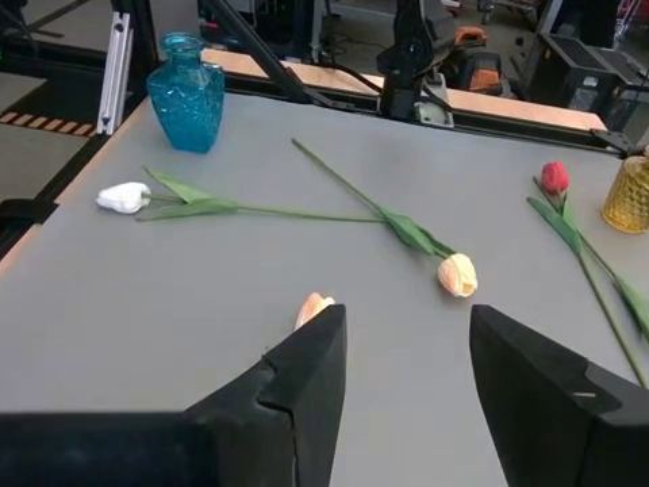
Vertical direction in the photo, the cream tulip at column 456, row 271 to the red tulip at column 555, row 176: up.
compared to the cream tulip at column 456, row 271, the red tulip at column 555, row 176 is more to the right in this shot.
Horizontal move in the image needed to bring the cream tulip at column 456, row 271 to the broad leaf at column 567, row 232: right.
